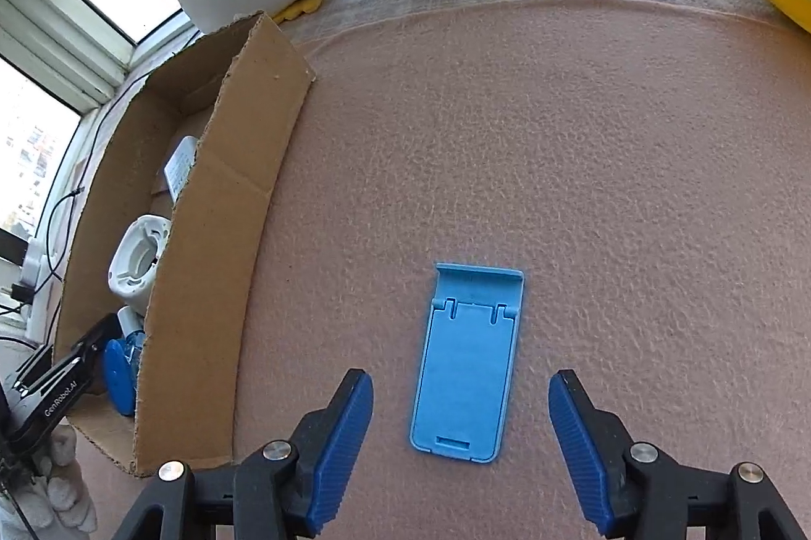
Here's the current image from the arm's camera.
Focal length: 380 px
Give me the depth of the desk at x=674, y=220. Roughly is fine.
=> Approx. 146 millimetres.
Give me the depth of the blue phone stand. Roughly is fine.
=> Approx. 148 millimetres.
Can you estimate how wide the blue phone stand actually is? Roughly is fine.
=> Approx. 37 millimetres.
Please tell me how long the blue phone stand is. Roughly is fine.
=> Approx. 78 millimetres.
